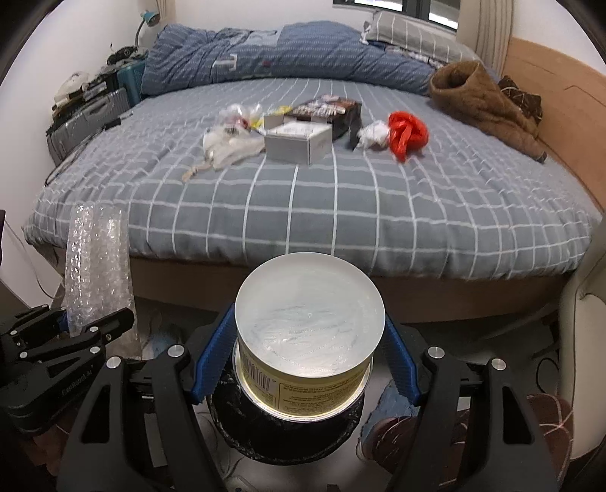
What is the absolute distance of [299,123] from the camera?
317 millimetres

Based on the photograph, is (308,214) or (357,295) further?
(308,214)

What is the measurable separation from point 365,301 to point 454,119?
0.797 meters

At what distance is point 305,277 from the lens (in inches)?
4.15

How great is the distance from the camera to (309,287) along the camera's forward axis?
0.102m

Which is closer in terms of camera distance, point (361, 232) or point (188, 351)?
point (188, 351)

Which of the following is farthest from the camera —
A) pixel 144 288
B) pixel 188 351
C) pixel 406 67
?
pixel 406 67

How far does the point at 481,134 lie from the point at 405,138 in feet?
1.452

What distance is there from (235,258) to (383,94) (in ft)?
2.739

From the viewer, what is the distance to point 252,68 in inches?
31.32

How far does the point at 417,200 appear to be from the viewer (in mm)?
266

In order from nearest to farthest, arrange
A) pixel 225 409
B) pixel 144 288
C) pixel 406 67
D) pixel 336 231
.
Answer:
pixel 336 231, pixel 225 409, pixel 144 288, pixel 406 67

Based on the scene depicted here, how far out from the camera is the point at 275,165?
0.295m

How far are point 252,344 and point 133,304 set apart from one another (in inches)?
5.77

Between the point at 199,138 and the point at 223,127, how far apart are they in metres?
0.093

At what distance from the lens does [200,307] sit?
1.420 ft

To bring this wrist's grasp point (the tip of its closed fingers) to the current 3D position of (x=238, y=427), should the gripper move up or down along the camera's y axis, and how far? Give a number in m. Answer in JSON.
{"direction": "down", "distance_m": 0.289}

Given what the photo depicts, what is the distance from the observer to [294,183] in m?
0.267

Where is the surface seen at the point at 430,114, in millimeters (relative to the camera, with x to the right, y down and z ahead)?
(380, -410, 568)

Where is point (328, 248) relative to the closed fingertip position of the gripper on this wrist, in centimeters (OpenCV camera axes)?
(2.1, -3.5, 12.2)

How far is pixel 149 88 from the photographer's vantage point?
0.759 meters

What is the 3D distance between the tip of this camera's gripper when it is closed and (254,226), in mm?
150

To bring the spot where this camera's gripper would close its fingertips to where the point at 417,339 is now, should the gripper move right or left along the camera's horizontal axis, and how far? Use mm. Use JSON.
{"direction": "right", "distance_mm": 42}

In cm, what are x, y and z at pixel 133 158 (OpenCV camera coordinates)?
(-34.0, -17.2, 33.7)

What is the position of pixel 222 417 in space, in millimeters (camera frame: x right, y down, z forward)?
(-151, 301, 312)

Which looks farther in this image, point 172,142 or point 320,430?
point 172,142

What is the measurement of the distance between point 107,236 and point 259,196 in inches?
6.70
